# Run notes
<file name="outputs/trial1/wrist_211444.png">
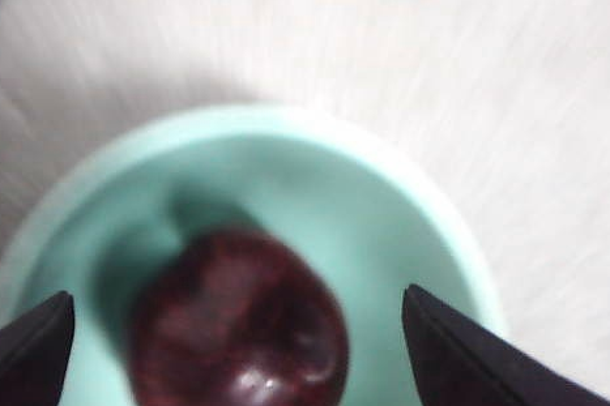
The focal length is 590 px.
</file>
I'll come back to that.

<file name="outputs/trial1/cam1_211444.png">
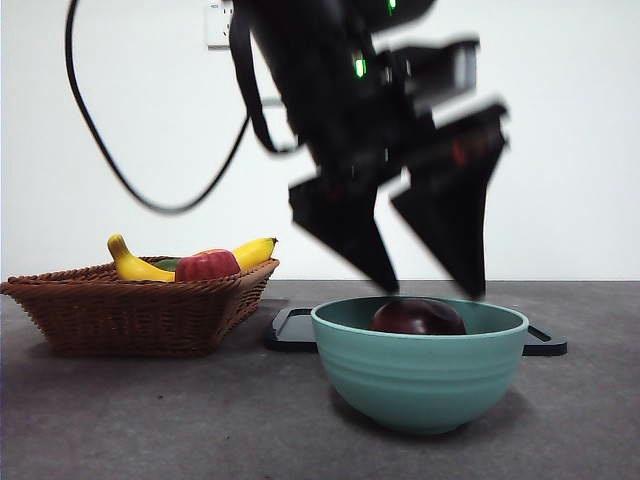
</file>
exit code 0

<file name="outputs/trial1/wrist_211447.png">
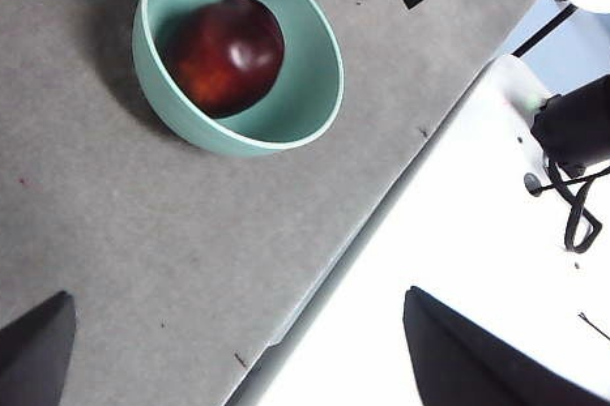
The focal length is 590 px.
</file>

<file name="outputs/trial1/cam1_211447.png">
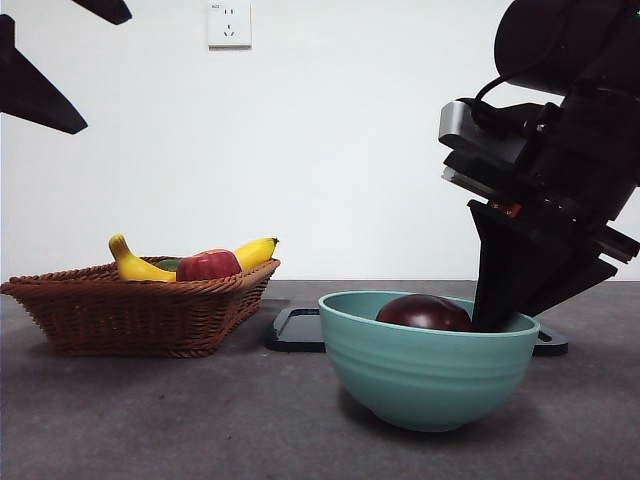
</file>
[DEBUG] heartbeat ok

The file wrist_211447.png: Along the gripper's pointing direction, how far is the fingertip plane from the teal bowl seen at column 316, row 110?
204 mm in the pointing direction.
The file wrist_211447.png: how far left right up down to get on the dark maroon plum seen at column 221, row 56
Just 11 mm left and 17 mm up.
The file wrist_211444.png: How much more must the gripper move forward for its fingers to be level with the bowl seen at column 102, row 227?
I'd say 52 mm.
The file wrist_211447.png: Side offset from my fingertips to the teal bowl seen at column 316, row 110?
About 40 mm right.
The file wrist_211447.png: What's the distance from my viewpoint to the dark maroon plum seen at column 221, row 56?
Around 293 mm.
